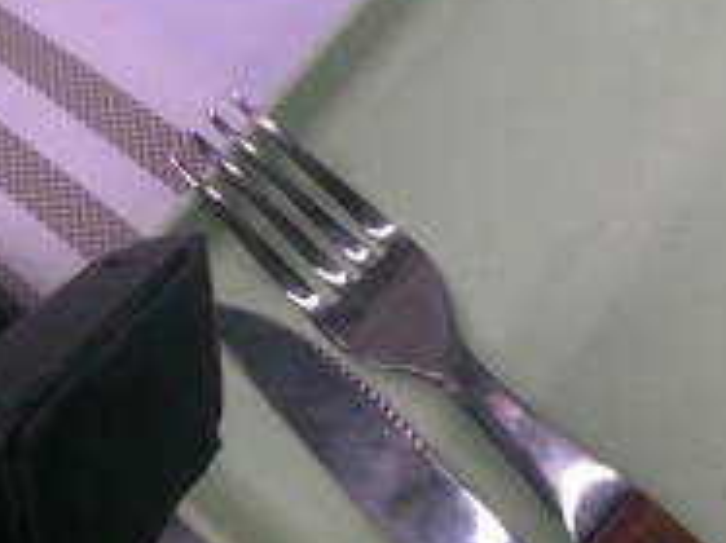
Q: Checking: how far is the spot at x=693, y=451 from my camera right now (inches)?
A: 5.4
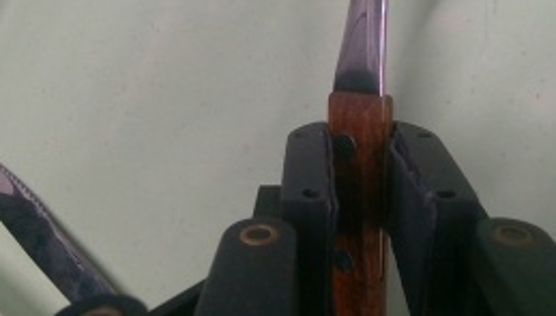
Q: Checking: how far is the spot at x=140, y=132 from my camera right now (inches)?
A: 6.0
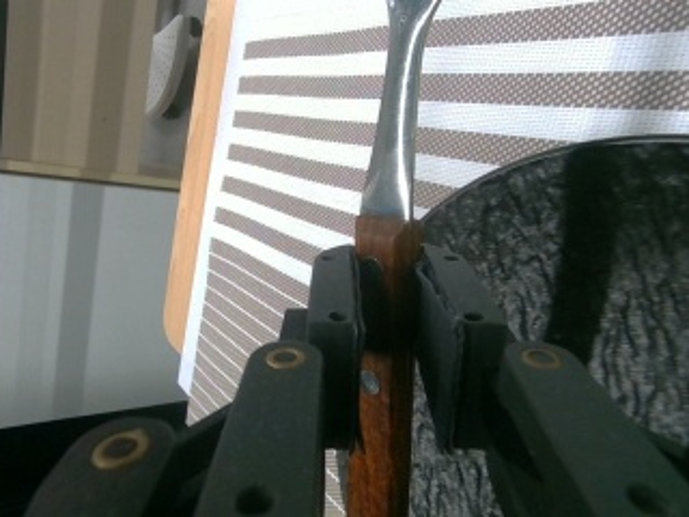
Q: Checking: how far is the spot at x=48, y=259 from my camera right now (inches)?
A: 45.9
